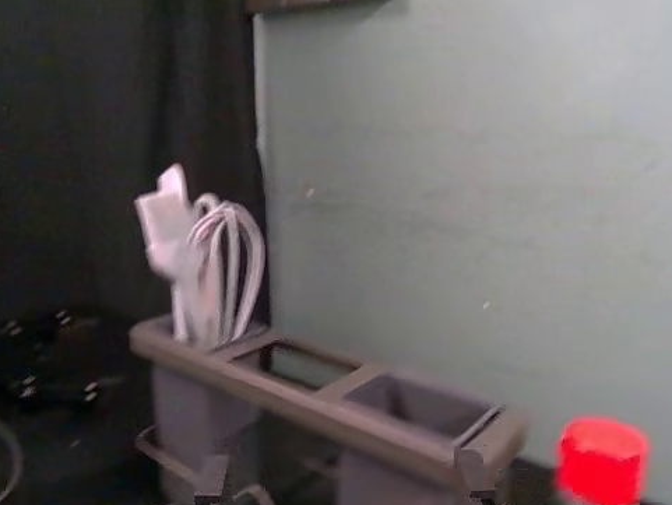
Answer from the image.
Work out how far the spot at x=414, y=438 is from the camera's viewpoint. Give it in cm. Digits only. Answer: 22.8
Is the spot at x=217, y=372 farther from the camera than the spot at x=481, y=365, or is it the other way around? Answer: spot at x=481, y=365
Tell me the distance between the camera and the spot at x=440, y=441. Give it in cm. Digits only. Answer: 22.9
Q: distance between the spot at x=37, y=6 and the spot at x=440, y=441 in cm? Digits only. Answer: 79.8
